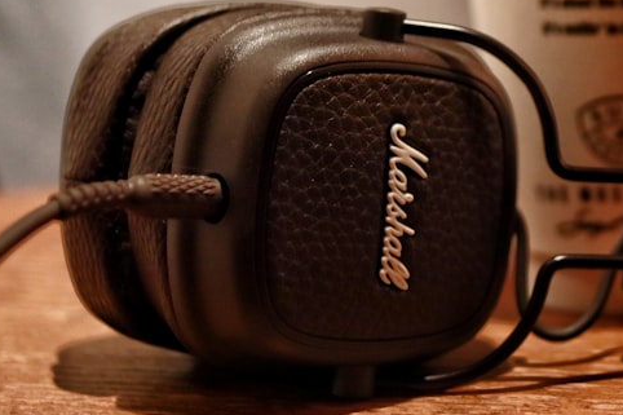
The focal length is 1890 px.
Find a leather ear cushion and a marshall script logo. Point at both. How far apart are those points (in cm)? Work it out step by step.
Leather ear cushion: at (109, 159), depth ≈ 37.2 cm
Marshall script logo: at (398, 206), depth ≈ 36.4 cm
Offset across the image ≈ 5.9 cm
Depth offset = 37.2 - 36.4 = 0.8 cm
Straight-line distance = sqrt(offset across the image^2 + depth offset^2) = sqrt(5.9^2 + 0.8^2) = 6.0 cm
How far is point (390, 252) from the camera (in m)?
0.36
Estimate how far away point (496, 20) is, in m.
0.44
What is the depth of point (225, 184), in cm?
34.9
